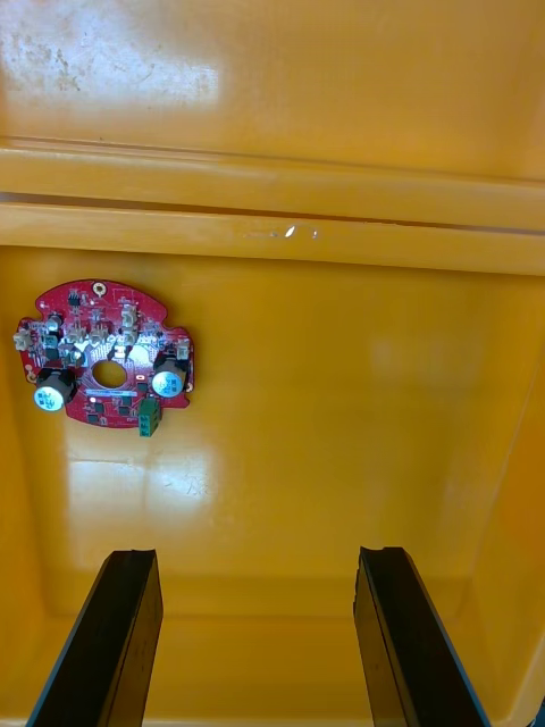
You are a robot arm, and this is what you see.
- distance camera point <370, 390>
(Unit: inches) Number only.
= 10
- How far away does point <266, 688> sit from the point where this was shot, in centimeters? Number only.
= 29
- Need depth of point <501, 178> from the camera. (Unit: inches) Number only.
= 9
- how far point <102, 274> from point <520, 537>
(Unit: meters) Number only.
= 0.29
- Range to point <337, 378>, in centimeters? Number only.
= 25
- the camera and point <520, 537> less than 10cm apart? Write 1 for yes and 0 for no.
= 0
